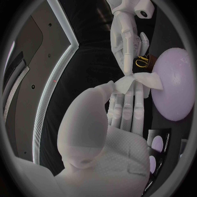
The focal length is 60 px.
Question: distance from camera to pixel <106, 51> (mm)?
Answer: Around 821 mm

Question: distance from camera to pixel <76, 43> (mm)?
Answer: Around 1057 mm

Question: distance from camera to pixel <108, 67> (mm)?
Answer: Around 749 mm

